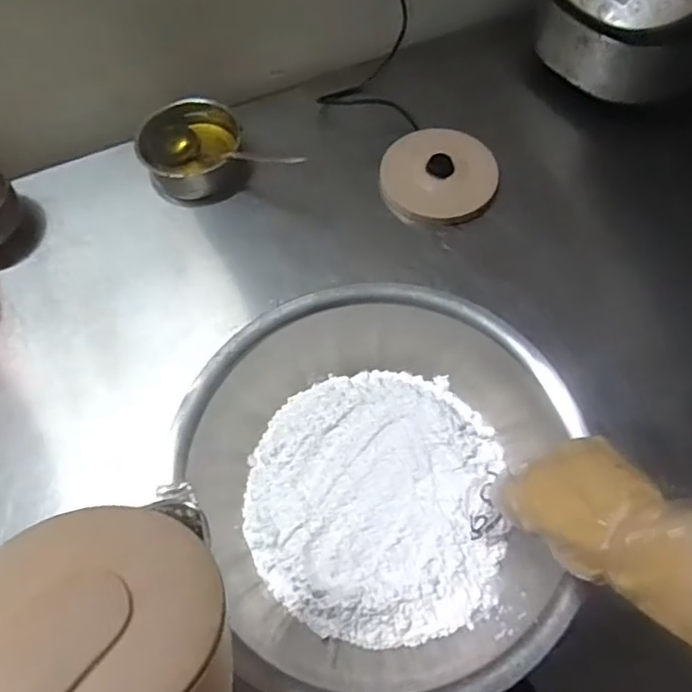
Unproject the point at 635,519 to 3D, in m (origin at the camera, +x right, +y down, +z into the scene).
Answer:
(0.191, 0.114, 0.398)

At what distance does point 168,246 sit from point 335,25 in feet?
1.295

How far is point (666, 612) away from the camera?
37.8 cm

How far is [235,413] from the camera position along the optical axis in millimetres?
685

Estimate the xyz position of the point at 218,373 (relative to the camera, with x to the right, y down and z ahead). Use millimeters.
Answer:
(-122, 26, 588)

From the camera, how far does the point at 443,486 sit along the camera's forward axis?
58.5cm

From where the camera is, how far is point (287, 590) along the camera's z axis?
569mm

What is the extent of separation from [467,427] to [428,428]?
4.0 cm

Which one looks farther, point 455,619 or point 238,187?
point 238,187

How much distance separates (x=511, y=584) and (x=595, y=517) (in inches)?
6.66

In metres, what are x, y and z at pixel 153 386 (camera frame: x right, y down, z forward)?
(-0.218, 0.045, 0.694)

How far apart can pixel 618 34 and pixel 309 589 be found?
770 millimetres

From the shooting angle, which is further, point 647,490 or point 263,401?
point 263,401

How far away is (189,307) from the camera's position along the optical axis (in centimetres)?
73.5

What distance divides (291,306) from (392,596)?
28.7cm

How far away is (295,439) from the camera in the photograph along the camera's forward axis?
2.027 feet

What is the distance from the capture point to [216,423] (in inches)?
26.73

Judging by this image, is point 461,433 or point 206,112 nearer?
point 461,433

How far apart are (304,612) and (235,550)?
8.7 centimetres

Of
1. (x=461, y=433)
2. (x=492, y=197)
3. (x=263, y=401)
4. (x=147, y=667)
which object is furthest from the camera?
(x=492, y=197)

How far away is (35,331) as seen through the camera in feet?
2.444

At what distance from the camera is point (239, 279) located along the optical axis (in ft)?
2.442

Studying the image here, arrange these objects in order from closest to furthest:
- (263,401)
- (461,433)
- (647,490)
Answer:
(647,490)
(461,433)
(263,401)
